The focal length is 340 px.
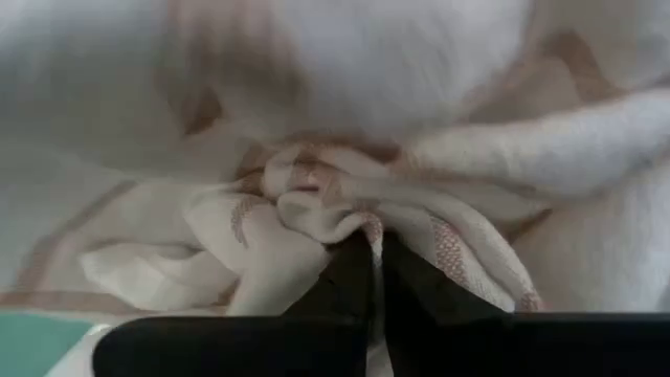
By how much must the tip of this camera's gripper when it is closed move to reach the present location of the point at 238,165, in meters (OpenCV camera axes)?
(-0.044, -0.028, 0.004)

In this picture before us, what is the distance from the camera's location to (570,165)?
9.9cm

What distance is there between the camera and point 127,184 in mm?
117

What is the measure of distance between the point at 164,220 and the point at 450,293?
0.326 ft

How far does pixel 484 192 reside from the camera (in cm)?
10.5

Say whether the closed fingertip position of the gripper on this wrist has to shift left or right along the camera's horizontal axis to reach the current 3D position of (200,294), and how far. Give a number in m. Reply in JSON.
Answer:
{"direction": "left", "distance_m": 0.058}

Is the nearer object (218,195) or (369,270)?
(369,270)

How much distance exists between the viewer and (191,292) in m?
0.117

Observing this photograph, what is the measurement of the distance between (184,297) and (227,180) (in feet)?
0.142

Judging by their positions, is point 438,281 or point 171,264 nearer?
point 438,281

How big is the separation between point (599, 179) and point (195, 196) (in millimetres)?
130

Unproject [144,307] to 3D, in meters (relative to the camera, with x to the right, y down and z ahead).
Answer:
(-0.068, 0.041, 0.118)

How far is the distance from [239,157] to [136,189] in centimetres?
4.0

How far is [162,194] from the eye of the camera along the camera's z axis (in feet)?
0.387

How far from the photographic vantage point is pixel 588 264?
0.105m

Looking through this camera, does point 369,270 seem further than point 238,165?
No

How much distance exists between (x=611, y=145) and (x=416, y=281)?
7.6 centimetres

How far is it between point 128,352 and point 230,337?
12mm

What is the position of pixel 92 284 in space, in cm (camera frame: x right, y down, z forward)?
(-9.0, 3.4, 12.3)

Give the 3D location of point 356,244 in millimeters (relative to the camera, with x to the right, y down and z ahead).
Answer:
(5, 15, 95)

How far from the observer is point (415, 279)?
73mm

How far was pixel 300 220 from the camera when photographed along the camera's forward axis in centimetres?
10.2

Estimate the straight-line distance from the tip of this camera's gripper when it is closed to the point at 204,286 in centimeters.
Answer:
5.8

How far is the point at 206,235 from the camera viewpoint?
0.358 feet
